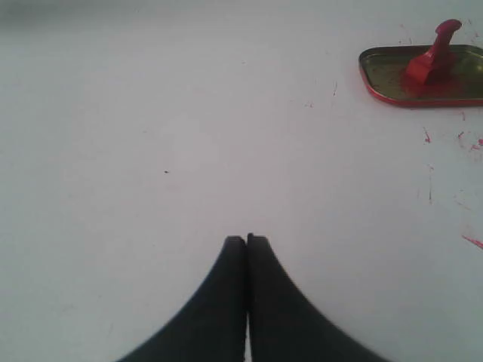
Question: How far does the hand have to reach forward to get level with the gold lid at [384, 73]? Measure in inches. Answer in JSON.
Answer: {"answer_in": 10.2}

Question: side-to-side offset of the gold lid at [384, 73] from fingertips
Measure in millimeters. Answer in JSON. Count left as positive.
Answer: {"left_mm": -134}

